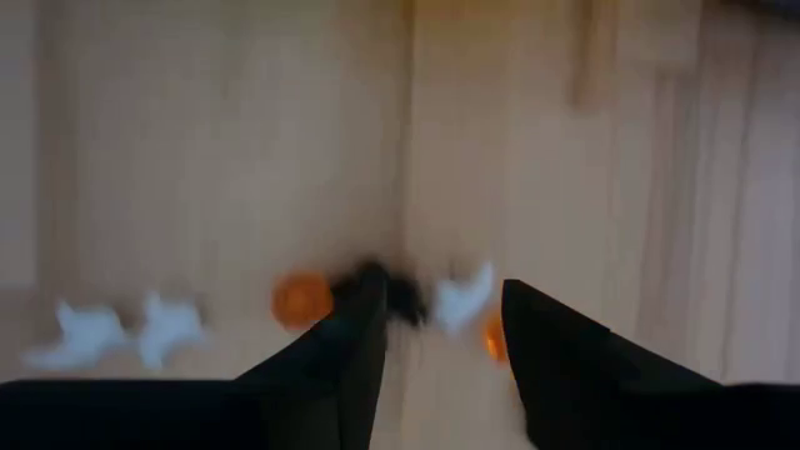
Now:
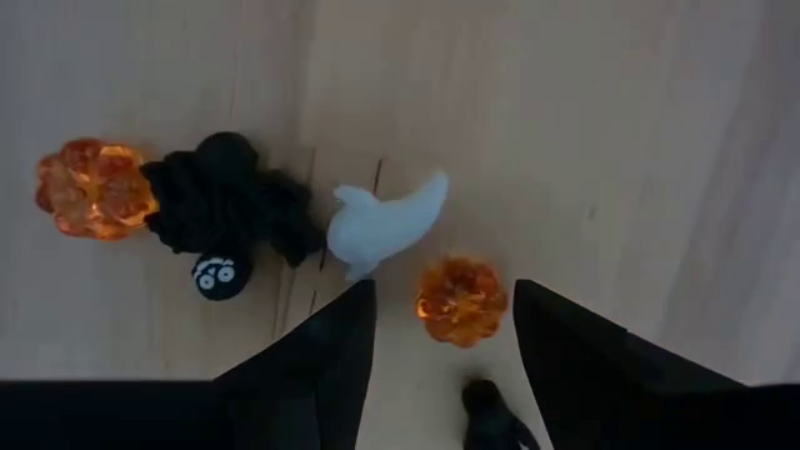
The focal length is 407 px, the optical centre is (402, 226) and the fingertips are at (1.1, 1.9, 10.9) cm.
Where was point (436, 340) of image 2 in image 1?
[499, 364]
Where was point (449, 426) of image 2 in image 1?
[510, 422]
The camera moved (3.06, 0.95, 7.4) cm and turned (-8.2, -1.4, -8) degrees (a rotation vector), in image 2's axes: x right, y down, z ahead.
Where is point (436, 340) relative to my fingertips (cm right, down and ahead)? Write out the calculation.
Same point in image 1: (499, 364)
Lens distortion: small
Corrected for the turn = (499, 364) rotated by (8.2, 1.4, 8) degrees = (490, 315)
Shift in x = 490 - 436 = 54 px
Pixels from centre = 490 - 402 = 88 px
Depth = (focal length * move right - pixels from centre * move ahead) / shift = (407 * 3.06 - 88 * 7.4) / 54 = (1245.42 - 651.2) / 54 = 594.22 / 54 = 11.0 cm
Right of the camera = (x - centre x) * depth / focal length = (436 - 402) * 11.0 / 407 = 0.9 cm
Down from the camera = (y - centre y) * depth / focal length = (340 - 226) * 11.0 / 407 = 3.1 cm
From the fingertips = (right, down, depth) - fingertips = (0.9, 3.1, 11.0) - (1.1, 1.9, 10.9) = (-0.2, 1.2, 0.1) cm
Would closing now pinch that exact spot? maybe
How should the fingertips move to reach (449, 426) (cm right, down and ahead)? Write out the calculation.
Same point in image 1: (510, 422)
Lens distortion: small
Corrected for the turn = (510, 422) rotated by (8.2, 1.4, 8) degrees = (491, 368)
Shift in y = 368 - 426 = -58 px
Pixels from centre = 368 - 226 = 142 px
Depth = (focal length * move down - pixels from centre * move ahead) / shift = (407 * 0.95 - 142 * 7.4) / (-58) = (386.65 - 1050.8) / (-58) = -664.15 / (-58) = 11.5 cm
Right of the camera = (x - centre x) * depth / focal length = (449 - 402) * 11.5 / 407 = 1.3 cm
Down from the camera = (y - centre y) * depth / focal length = (426 - 226) * 11.5 / 407 = 5.7 cm
From the fingertips = (right, down, depth) - fingertips = (1.3, 5.7, 11.5) - (1.1, 1.9, 10.9) = (0.2, 3.8, 0.6) cm
Would closing now pinch that exact spot? no
